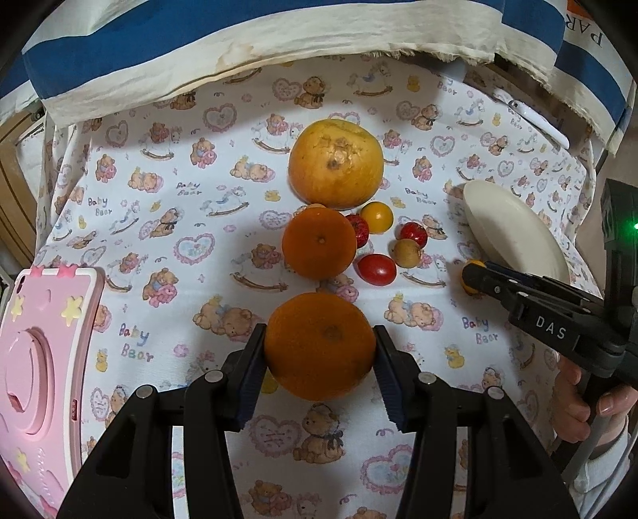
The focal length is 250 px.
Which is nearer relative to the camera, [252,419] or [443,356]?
[252,419]

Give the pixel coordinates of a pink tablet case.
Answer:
(40, 359)

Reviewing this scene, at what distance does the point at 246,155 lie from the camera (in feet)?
0.786

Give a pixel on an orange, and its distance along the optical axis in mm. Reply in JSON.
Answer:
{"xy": [319, 345], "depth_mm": 90}

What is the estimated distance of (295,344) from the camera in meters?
0.090

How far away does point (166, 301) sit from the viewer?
0.494 ft

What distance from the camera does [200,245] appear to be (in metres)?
0.185

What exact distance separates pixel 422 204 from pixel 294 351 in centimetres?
23.5

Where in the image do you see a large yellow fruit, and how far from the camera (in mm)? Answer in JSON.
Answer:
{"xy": [335, 164], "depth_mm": 177}

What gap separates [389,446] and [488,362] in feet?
0.342

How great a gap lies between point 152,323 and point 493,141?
1.399 ft

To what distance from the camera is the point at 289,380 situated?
0.090 m

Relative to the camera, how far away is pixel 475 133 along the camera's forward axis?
233 mm

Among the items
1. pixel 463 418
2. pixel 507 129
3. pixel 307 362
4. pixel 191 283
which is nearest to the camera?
pixel 463 418

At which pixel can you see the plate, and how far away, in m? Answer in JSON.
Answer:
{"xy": [514, 232], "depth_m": 0.252}

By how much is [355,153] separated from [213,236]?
0.134m

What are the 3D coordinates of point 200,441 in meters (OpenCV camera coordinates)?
(-0.030, 0.045, 0.046)

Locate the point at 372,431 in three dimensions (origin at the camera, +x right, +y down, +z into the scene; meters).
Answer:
(0.032, 0.097, 0.118)

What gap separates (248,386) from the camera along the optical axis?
7.6 centimetres

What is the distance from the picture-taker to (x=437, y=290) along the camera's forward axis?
0.606ft

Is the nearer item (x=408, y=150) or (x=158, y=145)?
(x=158, y=145)
